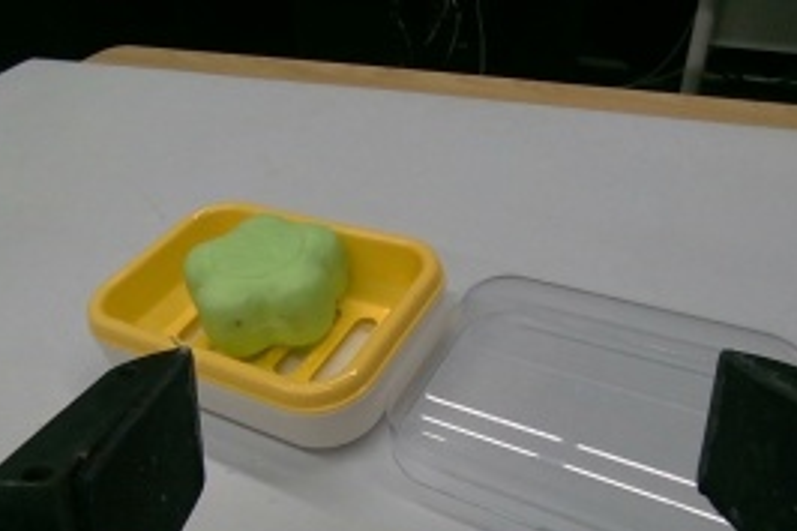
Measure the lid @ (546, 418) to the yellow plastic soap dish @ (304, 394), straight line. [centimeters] roughly 9.0 centimeters
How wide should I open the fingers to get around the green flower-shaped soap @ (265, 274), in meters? About 0.061 meters.
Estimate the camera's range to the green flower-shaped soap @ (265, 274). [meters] I'd estimate 0.245 meters.
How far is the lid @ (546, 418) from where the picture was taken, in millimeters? Somewhere near 239 millimeters.
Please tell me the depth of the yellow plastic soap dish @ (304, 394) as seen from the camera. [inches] I'd estimate 8.4 inches.
